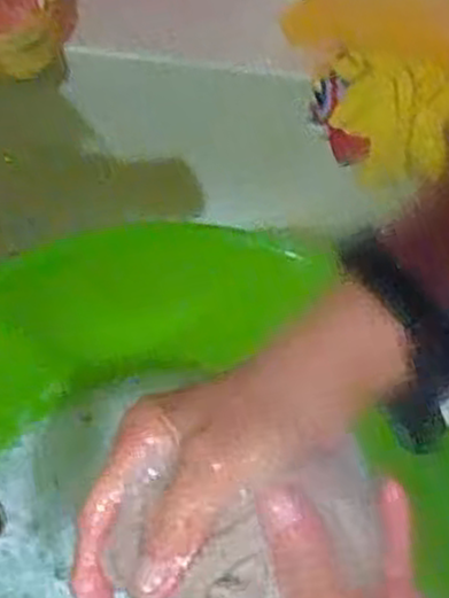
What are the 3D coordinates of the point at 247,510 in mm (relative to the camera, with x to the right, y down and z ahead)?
(10, 85, 373)

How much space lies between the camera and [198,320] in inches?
24.20

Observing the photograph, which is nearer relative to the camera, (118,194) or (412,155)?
(412,155)

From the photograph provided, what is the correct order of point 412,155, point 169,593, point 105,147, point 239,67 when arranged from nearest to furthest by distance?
point 169,593, point 412,155, point 239,67, point 105,147

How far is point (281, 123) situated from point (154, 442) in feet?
1.163

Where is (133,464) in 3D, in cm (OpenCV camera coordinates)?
(-3.7, 6.9, 39.2)

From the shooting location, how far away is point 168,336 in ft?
2.040

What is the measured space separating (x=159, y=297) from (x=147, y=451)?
0.225 meters

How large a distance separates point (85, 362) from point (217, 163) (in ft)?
0.636

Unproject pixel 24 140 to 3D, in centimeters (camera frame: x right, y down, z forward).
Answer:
(-15.1, -12.1, 69.6)

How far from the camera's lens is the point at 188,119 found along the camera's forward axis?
69.0 cm

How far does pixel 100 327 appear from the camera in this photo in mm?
616

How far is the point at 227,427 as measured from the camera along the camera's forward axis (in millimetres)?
378

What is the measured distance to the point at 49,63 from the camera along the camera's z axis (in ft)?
2.166

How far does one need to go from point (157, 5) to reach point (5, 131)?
0.154 metres

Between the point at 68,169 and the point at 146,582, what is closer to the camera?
the point at 146,582

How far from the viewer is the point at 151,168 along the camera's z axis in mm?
723

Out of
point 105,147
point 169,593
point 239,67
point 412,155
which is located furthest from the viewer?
point 105,147

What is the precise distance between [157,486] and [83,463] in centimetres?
25.0

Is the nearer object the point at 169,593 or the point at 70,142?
the point at 169,593

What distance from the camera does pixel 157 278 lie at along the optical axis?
59.7 cm

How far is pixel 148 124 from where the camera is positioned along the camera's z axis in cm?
69.8

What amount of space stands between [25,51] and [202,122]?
13.8 cm
